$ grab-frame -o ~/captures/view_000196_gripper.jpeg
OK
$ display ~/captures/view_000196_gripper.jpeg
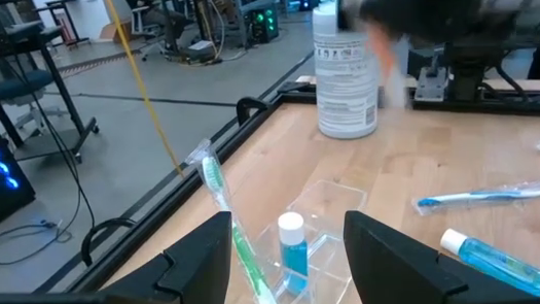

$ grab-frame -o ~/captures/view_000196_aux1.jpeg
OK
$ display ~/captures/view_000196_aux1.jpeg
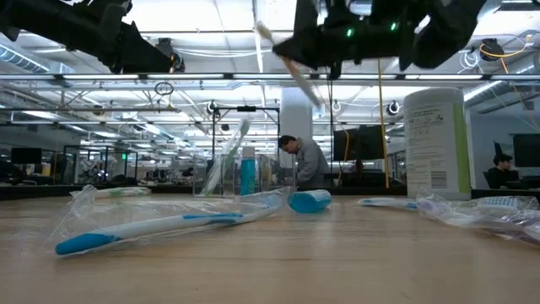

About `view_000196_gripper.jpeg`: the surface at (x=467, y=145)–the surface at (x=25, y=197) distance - 2.44 m
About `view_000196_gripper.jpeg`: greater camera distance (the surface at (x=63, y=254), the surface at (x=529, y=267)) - the surface at (x=63, y=254)
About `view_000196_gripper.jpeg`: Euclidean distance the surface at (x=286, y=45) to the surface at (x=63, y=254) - 3.74 m
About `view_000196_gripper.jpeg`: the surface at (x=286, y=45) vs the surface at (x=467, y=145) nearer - the surface at (x=467, y=145)
